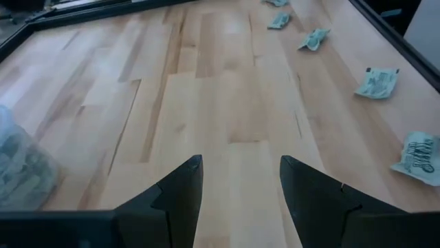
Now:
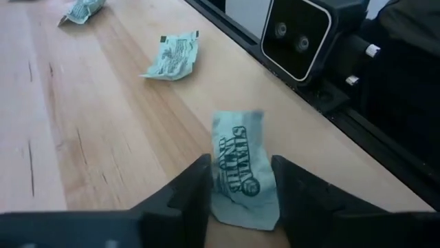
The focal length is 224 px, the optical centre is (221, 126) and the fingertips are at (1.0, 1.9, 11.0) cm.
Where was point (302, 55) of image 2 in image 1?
out of view
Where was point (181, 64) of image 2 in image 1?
[381, 89]
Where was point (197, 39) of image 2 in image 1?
[396, 75]
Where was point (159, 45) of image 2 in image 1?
[365, 74]
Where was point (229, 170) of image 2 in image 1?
[416, 156]
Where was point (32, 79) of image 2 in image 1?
[290, 80]
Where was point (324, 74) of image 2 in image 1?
out of view
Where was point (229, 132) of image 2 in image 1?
[421, 140]
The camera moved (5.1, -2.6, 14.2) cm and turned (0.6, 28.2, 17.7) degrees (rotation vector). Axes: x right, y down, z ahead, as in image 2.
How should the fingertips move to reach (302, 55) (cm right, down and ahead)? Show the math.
In image 1: out of view, so can't triangulate
Depth by eye ≈ 12.7 cm
Right of the camera = (x - centre x) · depth / focal length = (302 - 221) · 12.7 / 224 = 4.6 cm
Down from the camera = (y - centre y) · depth / focal length = (55 - 126) · 12.7 / 224 = -4.0 cm
Offset = (right, down, depth) - fingertips = (4.6, -4.0, 12.7) - (1.0, 1.9, 11.0) = (3.6, -5.9, 1.7) cm
If I closed now, would that point be between the fingertips? no
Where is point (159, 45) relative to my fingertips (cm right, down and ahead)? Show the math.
In image 1: (365, 74)
Lens distortion: small
With the camera's turn undone = (365, 74) rotated by (-0.6, -28.2, -17.7) degrees = (222, 64)
Disparity in x = 222 - 159 = 63 px
Pixels from centre = 222 - 221 = 1 px
Depth = (focal length · move right - pixels from centre · move ahead) / disparity = (224 · 5.1 - 1 · 14.2) / 63 = (1142.4 - 14.2) / 63 = 1128.2 / 63 = 17.9 cm
Right of the camera = (x - centre x) · depth / focal length = (159 - 221) · 17.9 / 224 = -5.0 cm
Down from the camera = (y - centre y) · depth / focal length = (45 - 126) · 17.9 / 224 = -6.5 cm
Offset = (right, down, depth) - fingertips = (-5.0, -6.5, 17.9) - (1.0, 1.9, 11.0) = (-6.0, -8.4, 6.9) cm
If I closed now, would that point be between the fingertips? no
